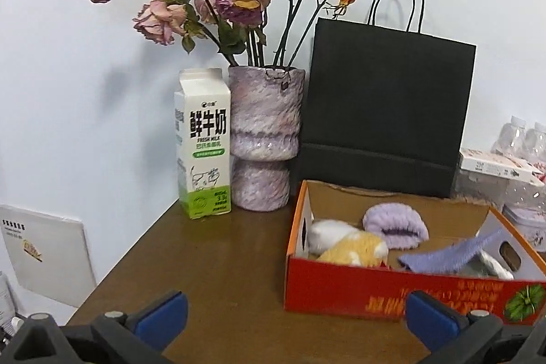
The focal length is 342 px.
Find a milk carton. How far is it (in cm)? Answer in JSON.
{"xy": [203, 143], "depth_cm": 49.5}
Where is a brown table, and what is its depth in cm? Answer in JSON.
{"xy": [217, 271], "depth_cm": 41.6}
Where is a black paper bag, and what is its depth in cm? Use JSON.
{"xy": [385, 111], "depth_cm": 49.8}
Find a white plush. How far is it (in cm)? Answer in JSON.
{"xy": [326, 232], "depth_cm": 43.7}
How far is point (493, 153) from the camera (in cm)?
55.2
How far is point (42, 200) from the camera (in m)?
0.77
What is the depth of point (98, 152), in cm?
69.5
